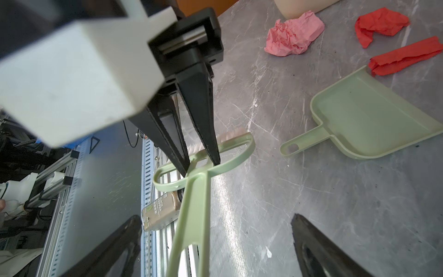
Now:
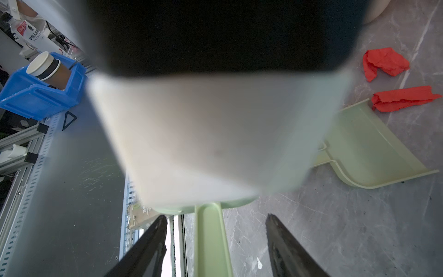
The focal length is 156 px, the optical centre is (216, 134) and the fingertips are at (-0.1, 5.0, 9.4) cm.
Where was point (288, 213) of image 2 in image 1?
[293, 197]
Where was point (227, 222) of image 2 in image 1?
[233, 214]
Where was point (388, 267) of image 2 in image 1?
[411, 242]
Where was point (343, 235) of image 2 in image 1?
[354, 213]
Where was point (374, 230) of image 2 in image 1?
[390, 203]
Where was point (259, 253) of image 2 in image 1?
[267, 241]
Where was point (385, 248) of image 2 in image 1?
[405, 221]
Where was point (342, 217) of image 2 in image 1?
[352, 194]
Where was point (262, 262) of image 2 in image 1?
[271, 251]
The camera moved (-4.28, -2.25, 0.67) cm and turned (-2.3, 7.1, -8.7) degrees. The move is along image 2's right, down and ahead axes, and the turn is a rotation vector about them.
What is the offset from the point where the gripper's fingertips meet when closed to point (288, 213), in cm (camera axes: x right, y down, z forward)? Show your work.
Match in image 1: (293, 197)
Lens distortion: small
Without the rotation = (293, 197) rotated by (2.3, -7.1, 8.7) degrees = (260, 196)
Shift in x = 260 - 288 = -28 px
Pixels from centre = 260 - 216 = 44 px
Depth = (focal length · move right - pixels from centre · move ahead) / shift = (156 · (-4.28) - 44 · 0.67) / (-28) = (-667.68 - 29.48) / (-28) = -697.16 / (-28) = 24.9 cm
Right of the camera ≈ 11.5 cm
Down from the camera ≈ 11.9 cm
Offset = (right, down, depth) - fingertips = (11.5, 11.9, 24.9) - (-0.1, 5.0, 9.4) = (11.6, 6.9, 15.5) cm
Would the fingertips close on that exact spot? no
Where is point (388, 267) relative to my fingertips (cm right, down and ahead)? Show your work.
Match in image 1: (411, 242)
Lens distortion: small
Without the rotation = (411, 242) rotated by (2.3, -7.1, 8.7) degrees = (349, 243)
Shift in x = 349 - 388 = -39 px
Pixels from centre = 349 - 216 = 133 px
Depth = (focal length · move right - pixels from centre · move ahead) / shift = (156 · (-4.28) - 133 · 0.67) / (-39) = (-667.68 - 89.11) / (-39) = -756.79 / (-39) = 19.4 cm
Right of the camera ≈ 21.5 cm
Down from the camera ≈ 15.7 cm
Offset = (right, down, depth) - fingertips = (21.5, 15.7, 19.4) - (-0.1, 5.0, 9.4) = (21.6, 10.7, 10.0) cm
Would the fingertips close on that exact spot? no
